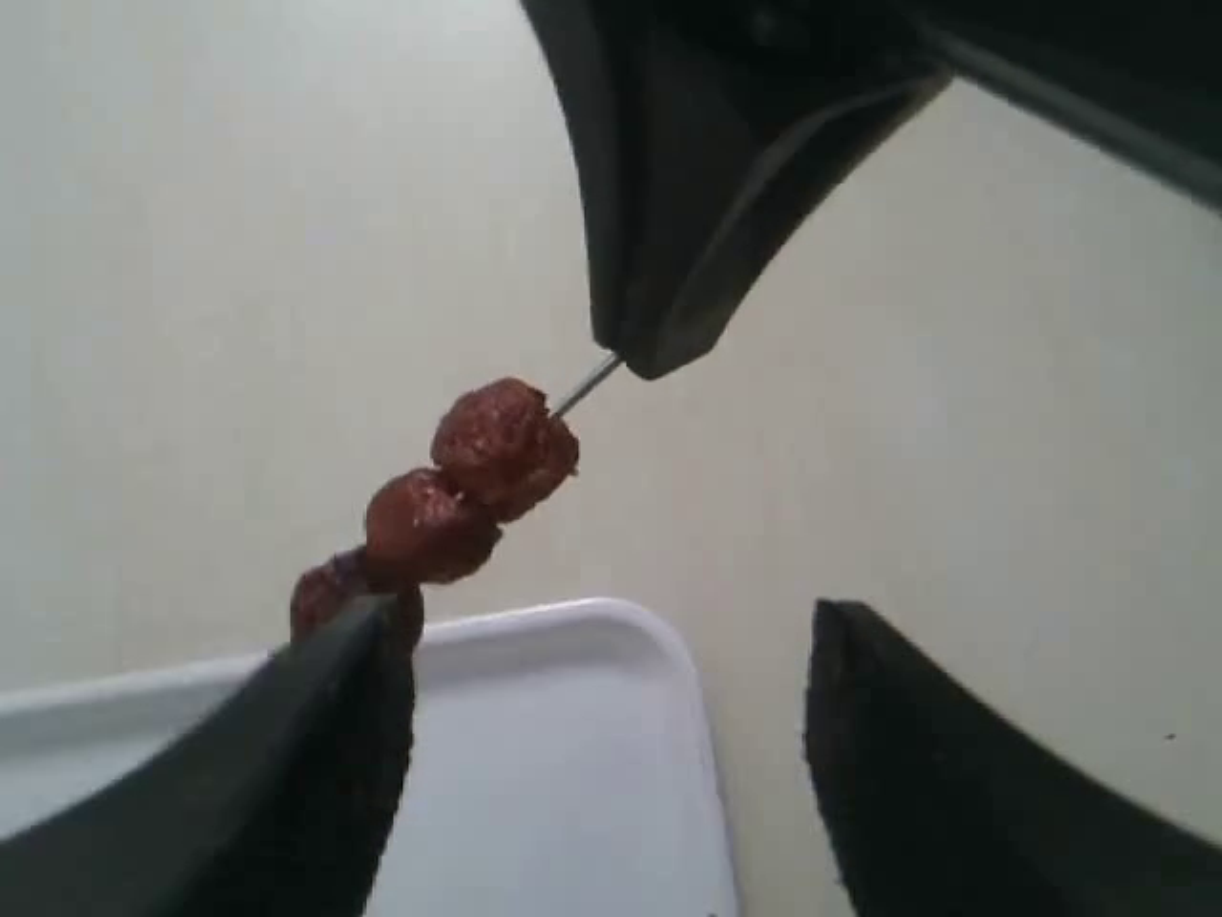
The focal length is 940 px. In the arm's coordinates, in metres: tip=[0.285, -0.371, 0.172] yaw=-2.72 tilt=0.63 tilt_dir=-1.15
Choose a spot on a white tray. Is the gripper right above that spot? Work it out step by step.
White tray: at (562, 797)
Where the gripper would land: (613, 671)
Gap right in the image ~ -0.015 m
Gap up in the image ~ -0.037 m
Image right, in the arm's axes = (cos(yaw), sin(yaw)) = (cos(-2.72), sin(-2.72)) = (-0.912, -0.409)
Image up, in the arm's axes = (-sin(yaw), cos(yaw)) = (0.409, -0.912)
Move = gap right * image right + gap up * image up = -0.015 * (-0.912, -0.409) + (-0.037) * (0.409, -0.912) = (-0.001, 0.040) m
Target = tip + move = (0.285, -0.371) + (-0.001, 0.040) = (0.284, -0.331) m
Length of the move = sqrt((-0.001)**2 + 0.040**2) = 0.040 m
Lined up (within 0.02 m)? 0.040 >= 0.02, so no
